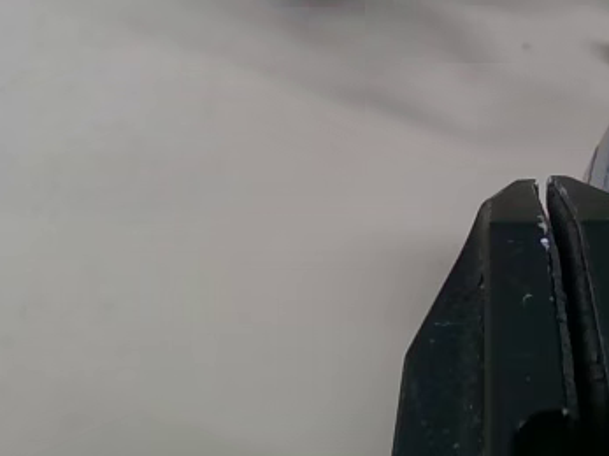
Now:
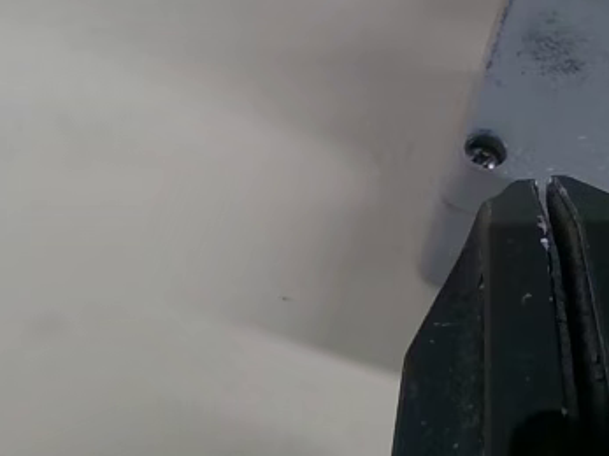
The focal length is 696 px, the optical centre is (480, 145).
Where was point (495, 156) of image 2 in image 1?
hidden
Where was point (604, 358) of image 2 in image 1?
on the gripper
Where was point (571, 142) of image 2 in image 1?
out of view
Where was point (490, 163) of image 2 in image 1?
hidden
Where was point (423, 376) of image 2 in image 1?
on the gripper
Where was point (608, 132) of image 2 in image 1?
out of view
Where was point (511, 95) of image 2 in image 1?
hidden
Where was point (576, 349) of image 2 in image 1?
on the gripper
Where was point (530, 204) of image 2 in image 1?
on the gripper
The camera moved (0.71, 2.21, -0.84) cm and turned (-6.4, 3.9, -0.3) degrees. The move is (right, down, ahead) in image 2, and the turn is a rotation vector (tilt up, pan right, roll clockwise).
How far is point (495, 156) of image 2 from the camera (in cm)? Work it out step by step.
Match in image 1: hidden, so can't triangulate
Estimated depth ≈ 13.0 cm
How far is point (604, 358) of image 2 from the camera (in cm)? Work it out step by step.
Match in image 1: it moves with the camera, so can't triangulate
Estimated depth ≈ 6.0 cm
